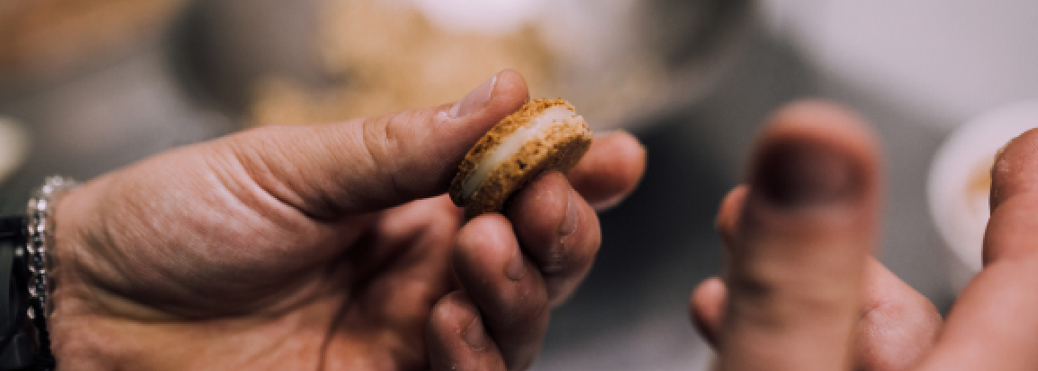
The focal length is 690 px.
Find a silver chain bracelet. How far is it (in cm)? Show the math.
Pixel: (43, 238)
Endpoints: (33, 317), (50, 176)
Size in the image = √((50 − 33)² + (317 − 176)²) = 142 px
Physical size ≈ 3.7 cm
Depth = focal length × physical size / size in the image = 690 × 3.7 / 142 = 18.0 cm
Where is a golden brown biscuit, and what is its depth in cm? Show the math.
Pixel: (519, 154)
Endpoints: (452, 200), (576, 114)
Size in the image = √((576 − 452)² + (200 − 114)²) = 151 px
Physical size ≈ 3.1 cm
Depth = focal length × physical size / size in the image = 690 × 3.1 / 151 = 14.2 cm
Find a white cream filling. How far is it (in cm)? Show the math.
Pixel: (514, 145)
Endpoints: (461, 188), (565, 106)
Size in the image = √((565 − 461)² + (188 − 106)²) = 132 px
Physical size ≈ 2.7 cm
Depth = focal length × physical size / size in the image = 690 × 2.7 / 132 = 14.1 cm
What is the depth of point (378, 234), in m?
0.21
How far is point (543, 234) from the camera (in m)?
0.15
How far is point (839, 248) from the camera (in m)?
0.09
